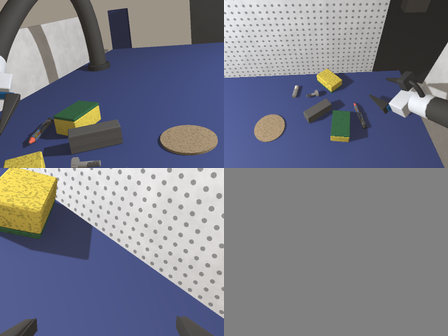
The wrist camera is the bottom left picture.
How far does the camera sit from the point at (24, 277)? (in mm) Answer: 201 mm
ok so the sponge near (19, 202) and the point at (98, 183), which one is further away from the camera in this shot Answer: the point at (98, 183)
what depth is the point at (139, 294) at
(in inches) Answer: 8.7 in
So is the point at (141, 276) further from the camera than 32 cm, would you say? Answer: no
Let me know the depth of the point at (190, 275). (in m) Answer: 0.593 m
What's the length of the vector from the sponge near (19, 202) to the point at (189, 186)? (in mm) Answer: 403 mm
